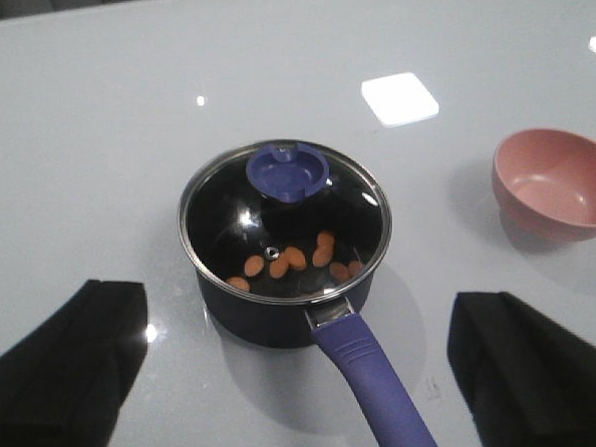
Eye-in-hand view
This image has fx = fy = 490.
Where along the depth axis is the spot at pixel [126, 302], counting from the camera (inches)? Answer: 3.9 in
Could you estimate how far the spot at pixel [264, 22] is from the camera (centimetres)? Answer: 75.4 cm
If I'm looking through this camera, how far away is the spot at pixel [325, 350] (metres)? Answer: 0.332 m
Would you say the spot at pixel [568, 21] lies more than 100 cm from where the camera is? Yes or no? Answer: no
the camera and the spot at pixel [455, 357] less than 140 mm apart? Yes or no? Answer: yes
